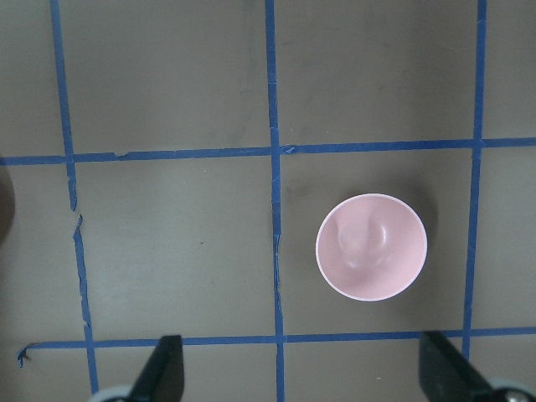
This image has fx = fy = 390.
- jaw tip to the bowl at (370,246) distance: 0.329 m
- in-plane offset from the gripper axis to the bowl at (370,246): right: 0.107 m and down: 0.028 m
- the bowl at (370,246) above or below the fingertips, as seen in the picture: above
